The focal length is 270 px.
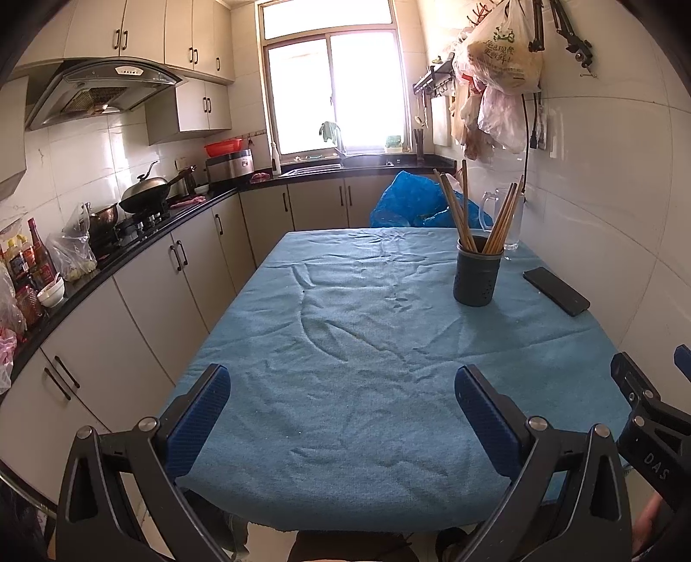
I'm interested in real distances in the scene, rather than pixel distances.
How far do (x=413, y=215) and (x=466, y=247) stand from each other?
24.26 inches

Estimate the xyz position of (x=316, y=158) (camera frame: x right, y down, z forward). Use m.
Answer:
(-0.220, -1.093, 2.027)

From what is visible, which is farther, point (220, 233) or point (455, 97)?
point (220, 233)

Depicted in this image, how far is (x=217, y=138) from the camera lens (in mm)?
1879

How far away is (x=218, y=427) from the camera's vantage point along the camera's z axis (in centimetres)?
25.2

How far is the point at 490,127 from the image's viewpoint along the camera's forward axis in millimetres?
665

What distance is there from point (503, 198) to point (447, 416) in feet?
1.813

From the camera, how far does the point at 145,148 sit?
1221 millimetres

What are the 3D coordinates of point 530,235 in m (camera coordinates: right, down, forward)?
(0.637, -0.180, 0.722)

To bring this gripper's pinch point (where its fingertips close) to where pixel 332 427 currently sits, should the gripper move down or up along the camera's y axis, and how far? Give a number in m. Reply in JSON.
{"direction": "down", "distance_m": 0.111}

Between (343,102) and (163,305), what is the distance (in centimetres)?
197.6

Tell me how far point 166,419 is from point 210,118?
7.151 ft

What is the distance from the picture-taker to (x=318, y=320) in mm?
418

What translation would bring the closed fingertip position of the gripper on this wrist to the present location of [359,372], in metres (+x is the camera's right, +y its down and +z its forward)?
(0.021, 0.069, 0.192)

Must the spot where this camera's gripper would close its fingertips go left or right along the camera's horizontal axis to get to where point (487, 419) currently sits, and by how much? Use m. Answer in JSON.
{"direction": "right", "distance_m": 0.053}

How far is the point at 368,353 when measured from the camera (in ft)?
1.144

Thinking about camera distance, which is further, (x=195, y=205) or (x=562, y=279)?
(x=195, y=205)

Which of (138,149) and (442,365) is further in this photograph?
(138,149)

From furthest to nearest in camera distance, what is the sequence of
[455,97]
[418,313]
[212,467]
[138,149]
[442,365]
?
[138,149] → [455,97] → [418,313] → [442,365] → [212,467]

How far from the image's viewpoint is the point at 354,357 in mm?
345

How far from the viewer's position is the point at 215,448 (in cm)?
22.7

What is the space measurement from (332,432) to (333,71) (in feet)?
7.811

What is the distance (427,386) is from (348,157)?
167.1 cm

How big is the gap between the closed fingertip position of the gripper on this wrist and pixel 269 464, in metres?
0.178

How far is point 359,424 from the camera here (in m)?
0.255

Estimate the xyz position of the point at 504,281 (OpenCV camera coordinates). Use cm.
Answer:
(33.1, -1.6, 47.1)

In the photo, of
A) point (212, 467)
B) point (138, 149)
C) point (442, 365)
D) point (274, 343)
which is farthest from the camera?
point (138, 149)
